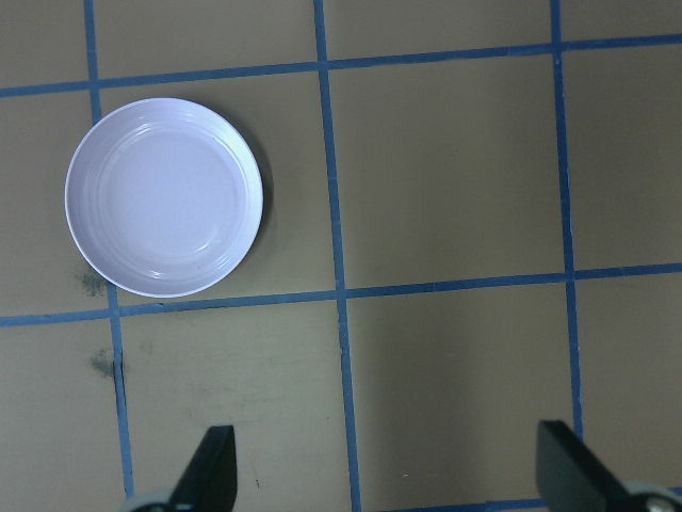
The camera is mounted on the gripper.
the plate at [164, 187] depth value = 0.512 meters
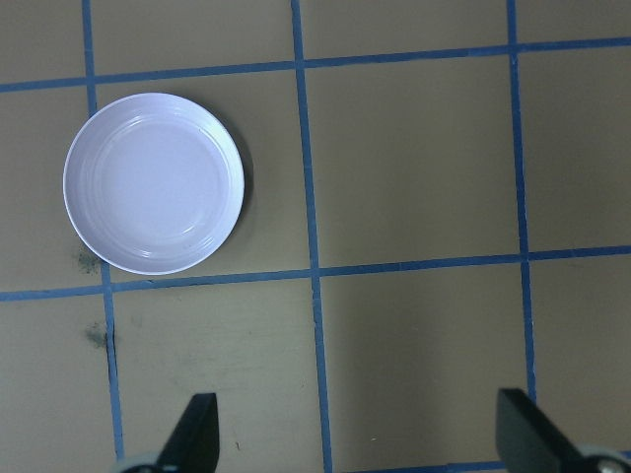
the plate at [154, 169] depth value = 0.519 meters
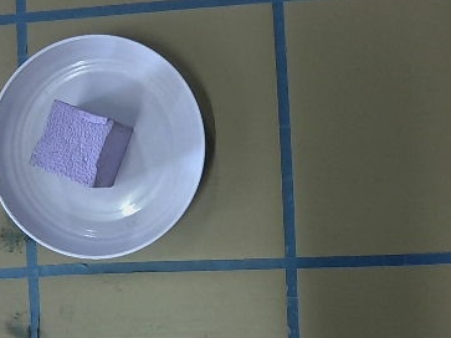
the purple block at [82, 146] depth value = 0.474 meters
